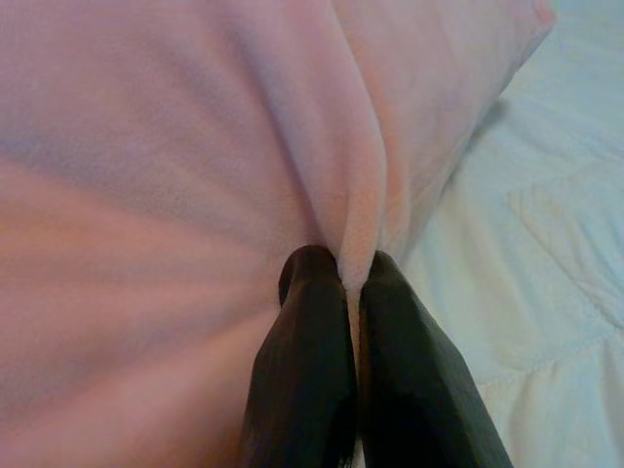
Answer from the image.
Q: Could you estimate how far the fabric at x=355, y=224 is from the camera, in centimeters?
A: 8.6 centimeters.
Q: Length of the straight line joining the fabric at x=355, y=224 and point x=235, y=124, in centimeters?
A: 3.8 centimeters.
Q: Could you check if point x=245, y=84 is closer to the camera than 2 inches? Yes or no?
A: No.
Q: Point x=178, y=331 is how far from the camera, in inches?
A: 3.5 inches.
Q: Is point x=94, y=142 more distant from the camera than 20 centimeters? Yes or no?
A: No.
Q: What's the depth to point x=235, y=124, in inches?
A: 3.7 inches.
